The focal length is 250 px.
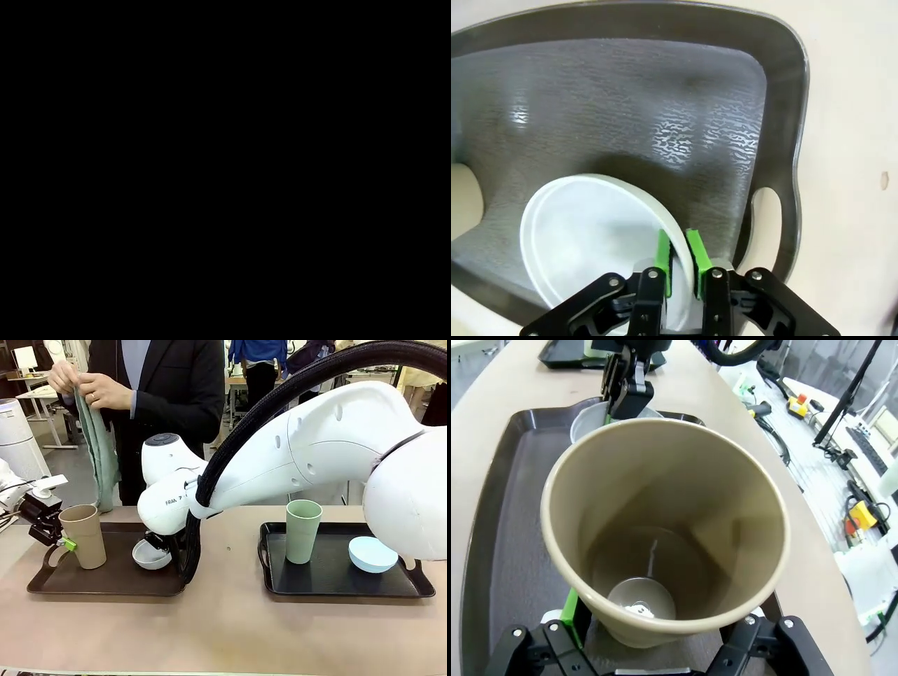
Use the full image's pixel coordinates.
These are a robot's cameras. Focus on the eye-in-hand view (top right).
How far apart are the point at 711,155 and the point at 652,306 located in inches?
4.13

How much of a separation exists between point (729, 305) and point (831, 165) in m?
0.131

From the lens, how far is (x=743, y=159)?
0.163 meters

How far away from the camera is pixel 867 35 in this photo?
133mm

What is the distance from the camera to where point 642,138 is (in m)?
0.166

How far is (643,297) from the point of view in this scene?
9.0 cm

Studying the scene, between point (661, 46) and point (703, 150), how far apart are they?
0.074m

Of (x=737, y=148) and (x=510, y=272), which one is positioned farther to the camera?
(x=510, y=272)

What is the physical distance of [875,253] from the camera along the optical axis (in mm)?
171

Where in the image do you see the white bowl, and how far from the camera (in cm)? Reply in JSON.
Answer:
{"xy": [584, 239], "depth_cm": 16.4}

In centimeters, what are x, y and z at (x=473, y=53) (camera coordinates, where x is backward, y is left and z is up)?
(-16.4, 19.4, 11.4)

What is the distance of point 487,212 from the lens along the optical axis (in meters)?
0.199

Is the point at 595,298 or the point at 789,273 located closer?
the point at 595,298

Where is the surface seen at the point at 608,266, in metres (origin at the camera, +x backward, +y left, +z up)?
(-0.167, 0.049, -0.066)

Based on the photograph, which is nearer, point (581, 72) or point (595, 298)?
point (595, 298)

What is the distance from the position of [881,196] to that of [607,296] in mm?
209

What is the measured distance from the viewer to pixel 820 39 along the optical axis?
0.460 ft

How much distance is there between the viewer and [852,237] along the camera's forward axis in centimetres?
17.0
